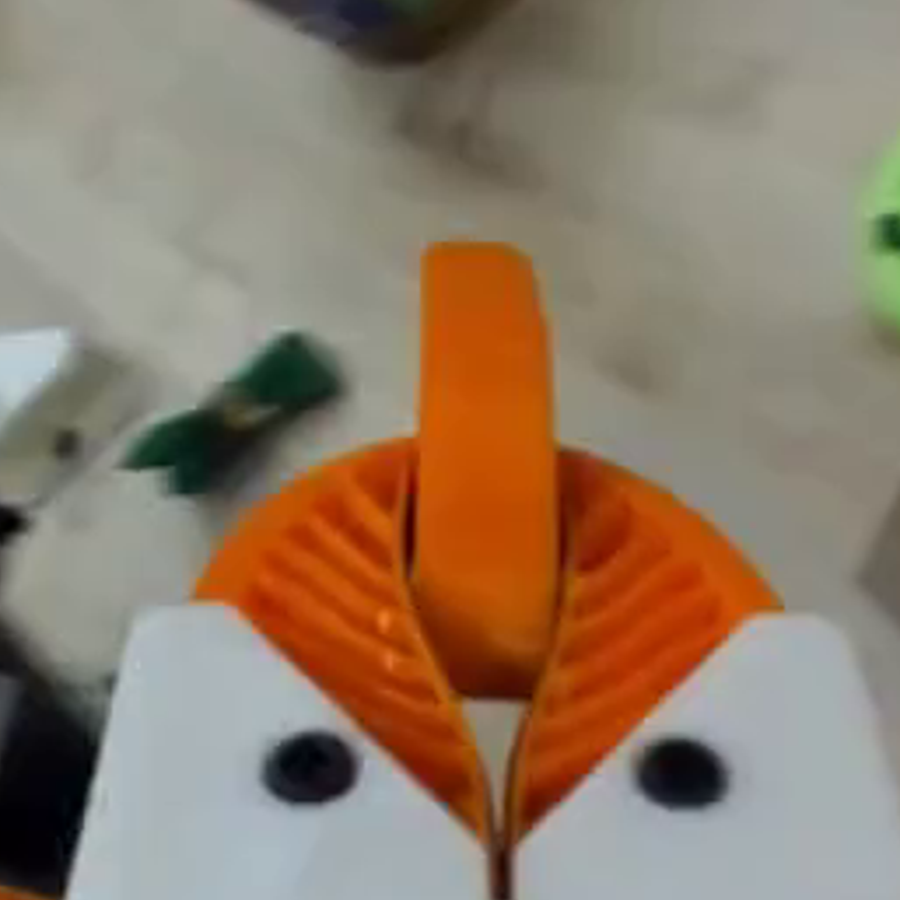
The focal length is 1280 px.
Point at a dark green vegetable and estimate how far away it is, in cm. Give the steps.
Location: (232, 407)
Endpoints: (159, 473), (327, 353)
Span in the image = √((327 - 159)² + (473 - 353)²) = 206 px
Actual span ≈ 8.6 cm
Distance from the camera = focal length × actual span / span in the image = 1280 × 8.6 / 206 = 53.4 cm
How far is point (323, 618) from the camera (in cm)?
17.0
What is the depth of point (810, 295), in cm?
39.6
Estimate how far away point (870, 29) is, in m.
0.411
